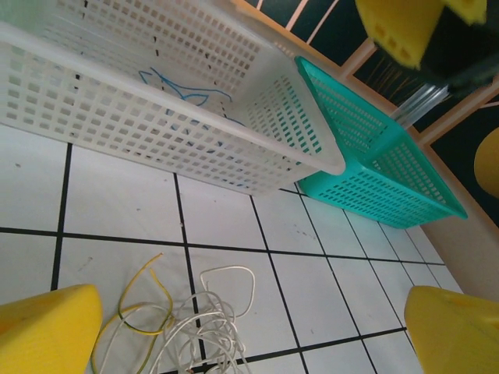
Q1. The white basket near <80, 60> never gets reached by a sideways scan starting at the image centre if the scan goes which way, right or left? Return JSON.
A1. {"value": "right"}

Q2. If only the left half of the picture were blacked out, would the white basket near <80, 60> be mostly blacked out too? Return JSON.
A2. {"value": "yes"}

